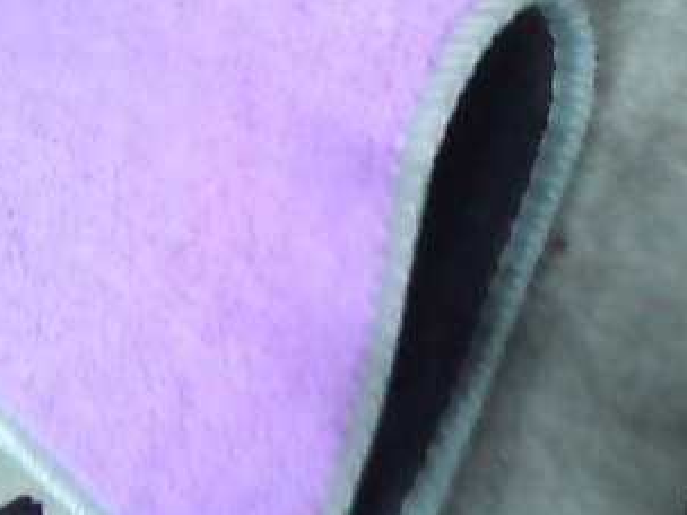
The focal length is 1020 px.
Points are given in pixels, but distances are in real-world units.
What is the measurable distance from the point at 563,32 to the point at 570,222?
0.03 meters

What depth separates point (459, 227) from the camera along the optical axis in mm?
149

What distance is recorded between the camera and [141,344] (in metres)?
0.18

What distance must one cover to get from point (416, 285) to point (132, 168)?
64 millimetres

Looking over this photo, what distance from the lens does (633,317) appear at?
136 mm

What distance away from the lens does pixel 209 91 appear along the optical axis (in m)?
0.17

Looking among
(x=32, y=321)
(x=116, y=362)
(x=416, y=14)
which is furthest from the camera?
(x=32, y=321)

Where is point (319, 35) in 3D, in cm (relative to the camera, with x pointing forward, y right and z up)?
(14.4, -0.3, 3.1)

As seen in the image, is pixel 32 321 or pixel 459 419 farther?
pixel 32 321

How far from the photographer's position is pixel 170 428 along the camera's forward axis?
0.18m

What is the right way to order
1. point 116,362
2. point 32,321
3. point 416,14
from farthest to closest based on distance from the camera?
point 32,321, point 116,362, point 416,14

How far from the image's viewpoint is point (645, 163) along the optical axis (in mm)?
138

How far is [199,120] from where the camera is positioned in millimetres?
169

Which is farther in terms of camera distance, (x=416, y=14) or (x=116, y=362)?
(x=116, y=362)

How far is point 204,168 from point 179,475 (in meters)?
0.05

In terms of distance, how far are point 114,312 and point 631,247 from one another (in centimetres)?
9.9

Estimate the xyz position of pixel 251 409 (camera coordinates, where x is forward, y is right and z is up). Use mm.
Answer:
(161, -14, -24)

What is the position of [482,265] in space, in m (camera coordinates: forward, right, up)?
(0.146, 0.020, -0.001)

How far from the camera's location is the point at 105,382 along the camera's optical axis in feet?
0.63

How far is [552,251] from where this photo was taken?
146 mm

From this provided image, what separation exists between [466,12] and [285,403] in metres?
0.06

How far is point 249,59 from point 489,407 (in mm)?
64
